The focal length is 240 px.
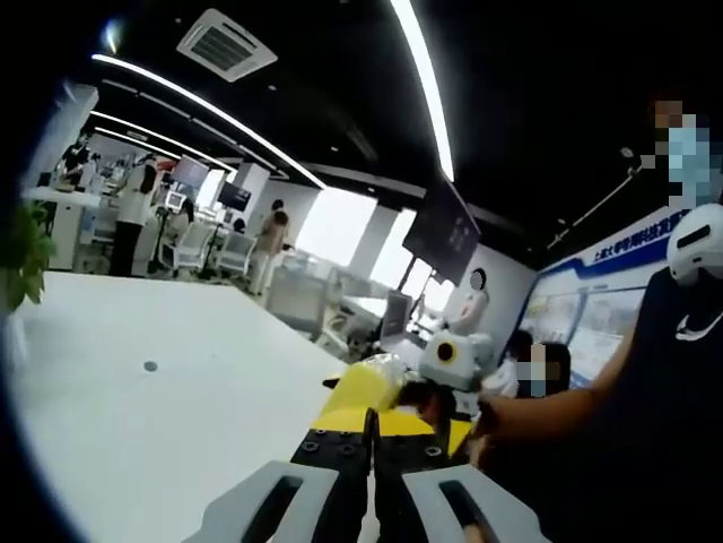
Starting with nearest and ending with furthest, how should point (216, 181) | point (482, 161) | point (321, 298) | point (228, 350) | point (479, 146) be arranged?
point (228, 350) → point (321, 298) → point (479, 146) → point (482, 161) → point (216, 181)

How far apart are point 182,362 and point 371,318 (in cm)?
187.6

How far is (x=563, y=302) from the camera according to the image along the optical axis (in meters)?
2.24

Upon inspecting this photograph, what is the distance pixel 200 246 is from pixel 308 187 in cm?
395.9

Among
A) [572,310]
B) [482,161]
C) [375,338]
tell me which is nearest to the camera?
[375,338]

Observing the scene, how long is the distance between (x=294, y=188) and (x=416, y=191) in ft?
10.95

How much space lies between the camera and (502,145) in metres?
1.90

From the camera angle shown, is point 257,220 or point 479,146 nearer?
point 479,146

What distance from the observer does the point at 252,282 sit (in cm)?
330.0

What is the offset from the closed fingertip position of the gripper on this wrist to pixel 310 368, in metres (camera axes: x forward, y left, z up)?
(0.657, 0.219, -0.209)

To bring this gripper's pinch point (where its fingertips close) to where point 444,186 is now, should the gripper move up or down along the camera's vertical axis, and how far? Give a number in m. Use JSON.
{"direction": "up", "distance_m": 0.476}

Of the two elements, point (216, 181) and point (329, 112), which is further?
point (216, 181)

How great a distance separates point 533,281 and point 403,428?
4.84 meters

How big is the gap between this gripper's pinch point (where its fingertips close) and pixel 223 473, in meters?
0.38

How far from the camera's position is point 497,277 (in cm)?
410.2

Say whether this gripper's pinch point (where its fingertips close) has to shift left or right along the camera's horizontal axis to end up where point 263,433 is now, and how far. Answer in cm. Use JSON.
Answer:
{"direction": "left", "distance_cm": 23.0}

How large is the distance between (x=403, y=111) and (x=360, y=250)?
10.442 ft

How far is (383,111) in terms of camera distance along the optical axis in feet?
7.42

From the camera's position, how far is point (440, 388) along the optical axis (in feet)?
0.89

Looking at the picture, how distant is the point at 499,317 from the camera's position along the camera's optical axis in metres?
3.94

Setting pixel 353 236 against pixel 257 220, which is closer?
pixel 353 236

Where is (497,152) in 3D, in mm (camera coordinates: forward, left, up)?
(2047, -1363, 1554)

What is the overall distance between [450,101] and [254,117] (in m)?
3.26

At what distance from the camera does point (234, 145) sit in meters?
3.93

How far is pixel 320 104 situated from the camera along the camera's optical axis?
2.38 meters

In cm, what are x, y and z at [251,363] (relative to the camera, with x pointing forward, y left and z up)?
(62.9, 36.7, -21.1)

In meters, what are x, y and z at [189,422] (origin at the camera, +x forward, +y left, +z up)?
(0.308, 0.359, -0.250)
